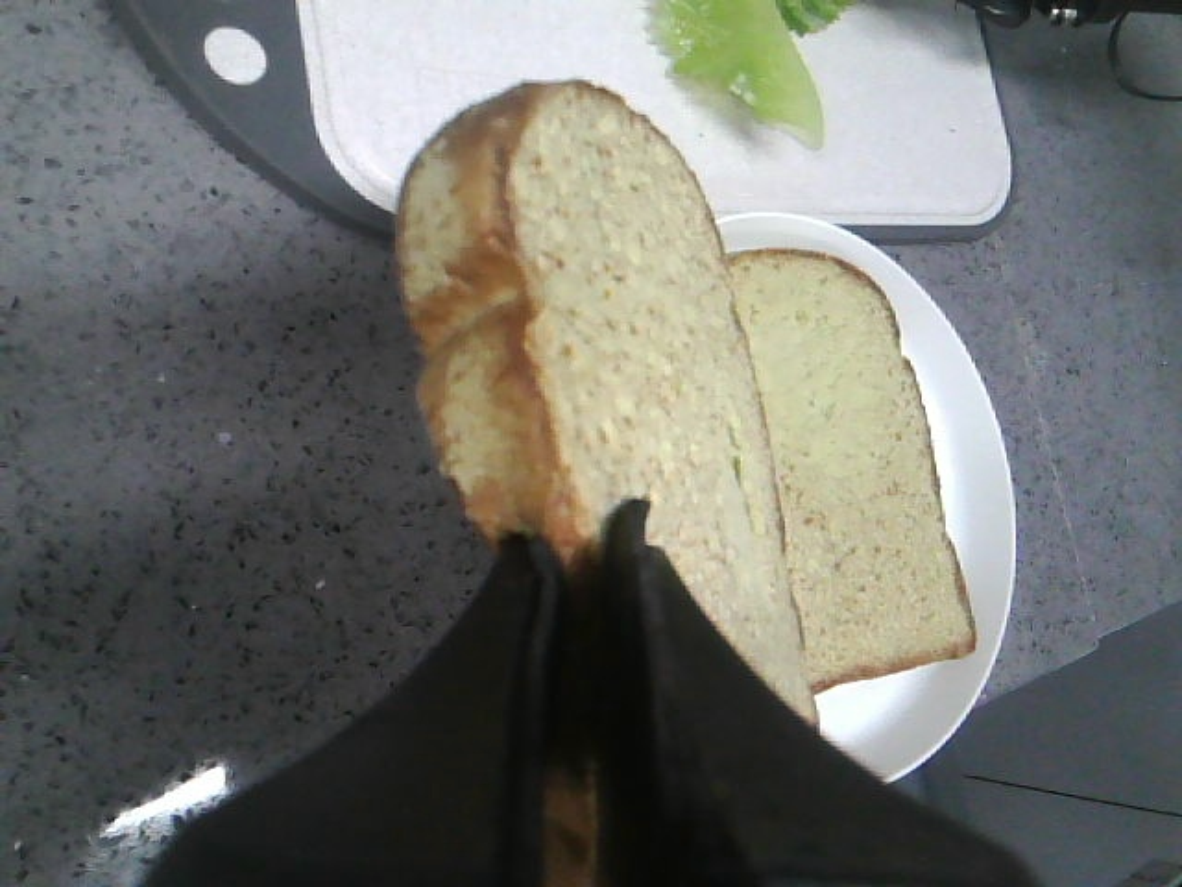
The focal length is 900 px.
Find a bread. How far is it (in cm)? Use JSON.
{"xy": [872, 555], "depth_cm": 29.9}
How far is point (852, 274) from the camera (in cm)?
31.9
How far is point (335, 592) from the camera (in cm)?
23.1
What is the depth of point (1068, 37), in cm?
46.3
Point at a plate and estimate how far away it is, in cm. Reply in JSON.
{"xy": [889, 721], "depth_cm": 30.2}
